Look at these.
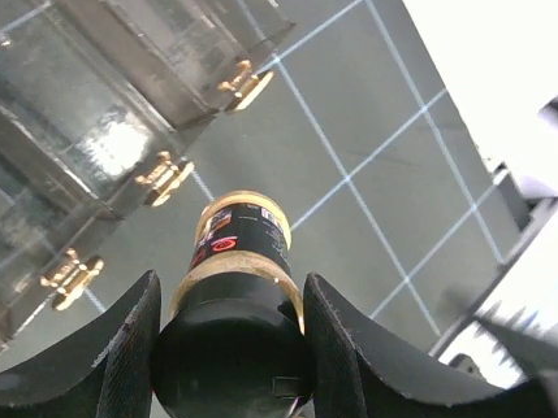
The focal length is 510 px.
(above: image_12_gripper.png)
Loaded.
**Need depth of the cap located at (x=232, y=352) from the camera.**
11.4cm

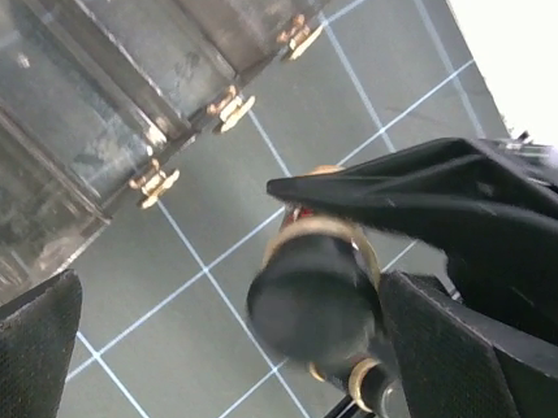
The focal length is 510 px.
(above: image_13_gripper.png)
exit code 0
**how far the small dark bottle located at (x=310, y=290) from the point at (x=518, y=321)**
5.7cm

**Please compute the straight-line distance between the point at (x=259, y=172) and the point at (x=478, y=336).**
33.6cm

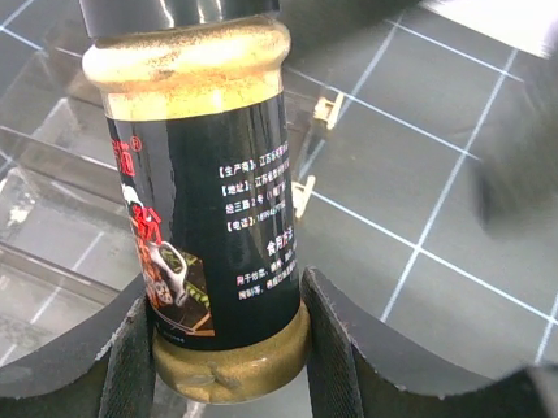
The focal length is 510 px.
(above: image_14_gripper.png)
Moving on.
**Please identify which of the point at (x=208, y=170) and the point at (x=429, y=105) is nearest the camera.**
the point at (x=208, y=170)

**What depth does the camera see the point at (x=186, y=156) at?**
9.0cm

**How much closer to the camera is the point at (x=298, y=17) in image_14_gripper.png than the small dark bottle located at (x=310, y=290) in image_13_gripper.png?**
3.2cm

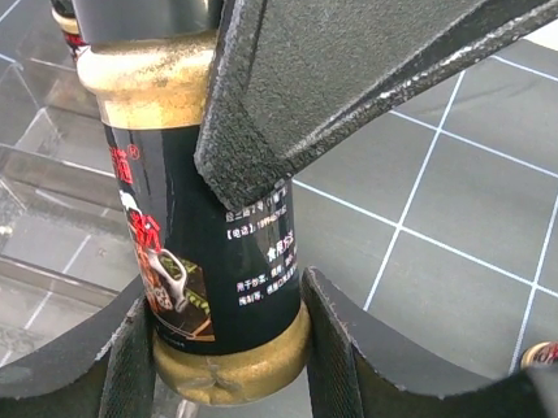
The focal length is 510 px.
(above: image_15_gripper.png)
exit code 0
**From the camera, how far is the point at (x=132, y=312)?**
10.6cm

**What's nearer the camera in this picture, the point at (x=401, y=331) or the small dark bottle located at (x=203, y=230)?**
the small dark bottle located at (x=203, y=230)

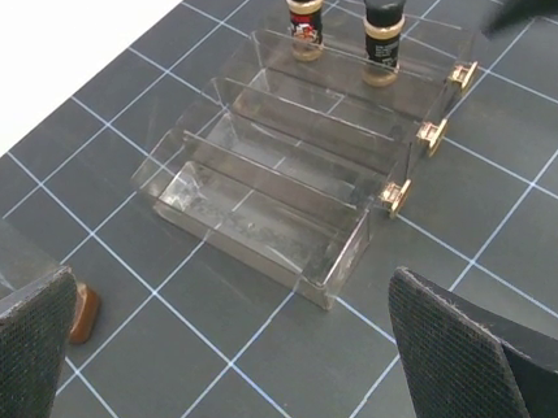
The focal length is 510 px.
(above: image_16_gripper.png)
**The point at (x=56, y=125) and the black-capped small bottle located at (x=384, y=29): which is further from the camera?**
the point at (x=56, y=125)

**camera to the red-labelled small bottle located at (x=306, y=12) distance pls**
57.0cm

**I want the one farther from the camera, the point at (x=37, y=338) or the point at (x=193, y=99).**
the point at (x=193, y=99)

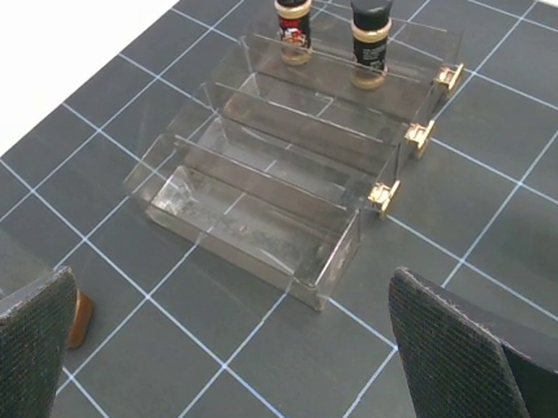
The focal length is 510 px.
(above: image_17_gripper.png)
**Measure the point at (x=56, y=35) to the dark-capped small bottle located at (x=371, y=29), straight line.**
38.7cm

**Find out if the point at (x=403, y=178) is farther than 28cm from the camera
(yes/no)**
yes

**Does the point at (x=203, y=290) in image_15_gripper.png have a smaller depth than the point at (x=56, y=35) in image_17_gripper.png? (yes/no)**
yes

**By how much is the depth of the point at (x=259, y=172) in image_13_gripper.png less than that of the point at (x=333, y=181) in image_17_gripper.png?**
12.0cm

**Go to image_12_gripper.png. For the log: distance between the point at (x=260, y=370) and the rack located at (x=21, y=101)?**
25.3cm

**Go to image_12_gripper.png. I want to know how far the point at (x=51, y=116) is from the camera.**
30.2cm

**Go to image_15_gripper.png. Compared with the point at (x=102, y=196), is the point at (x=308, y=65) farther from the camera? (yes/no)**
no

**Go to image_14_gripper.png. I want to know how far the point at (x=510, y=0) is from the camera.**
50.5cm

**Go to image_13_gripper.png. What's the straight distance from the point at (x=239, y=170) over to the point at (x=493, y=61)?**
30.2cm

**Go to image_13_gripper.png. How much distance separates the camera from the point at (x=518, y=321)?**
14.0cm

